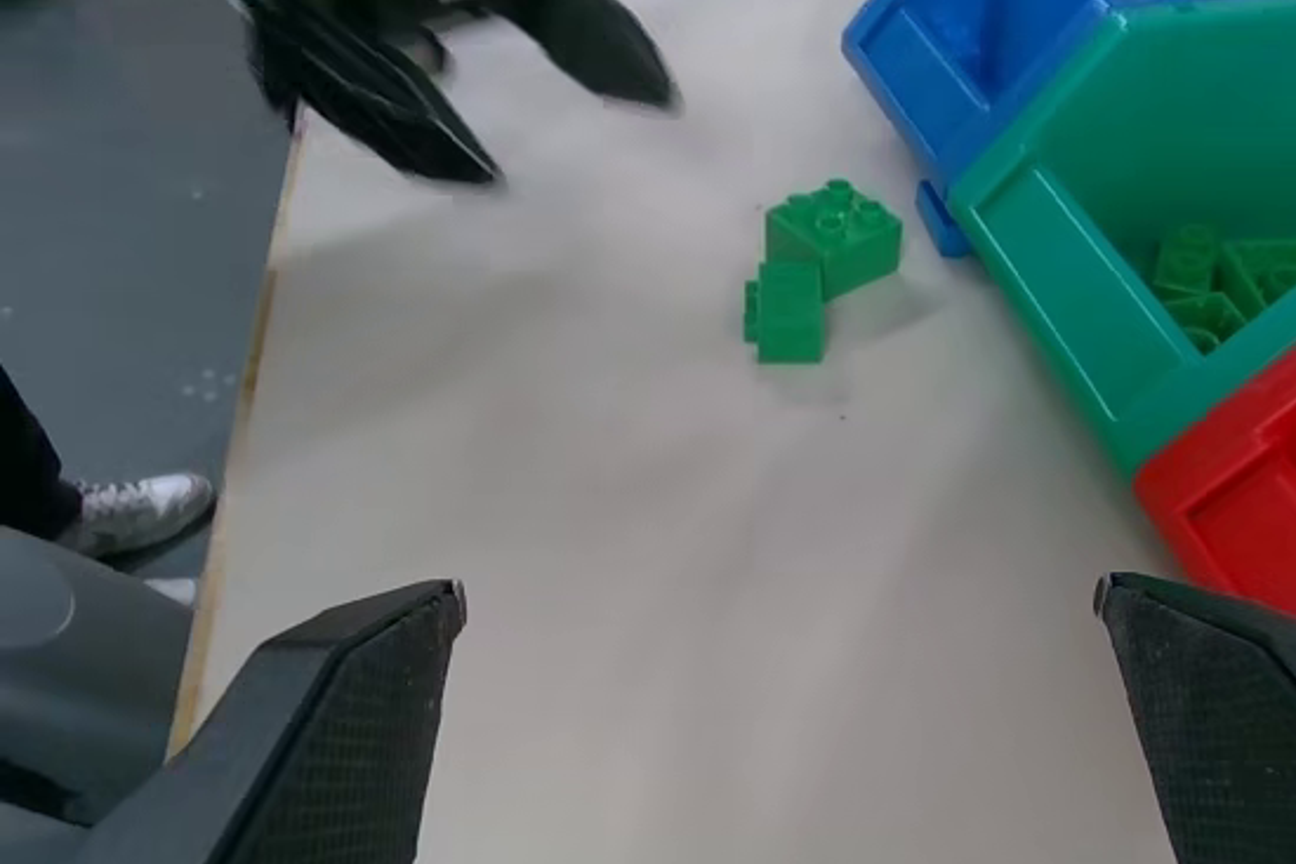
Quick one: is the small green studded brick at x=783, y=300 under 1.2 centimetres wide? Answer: No
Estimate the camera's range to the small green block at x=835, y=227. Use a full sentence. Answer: From the viewpoint of this photo, the small green block at x=835, y=227 is 30 centimetres away.
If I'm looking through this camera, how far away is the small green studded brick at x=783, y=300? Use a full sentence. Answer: In this image, the depth of the small green studded brick at x=783, y=300 is roughly 28 centimetres.
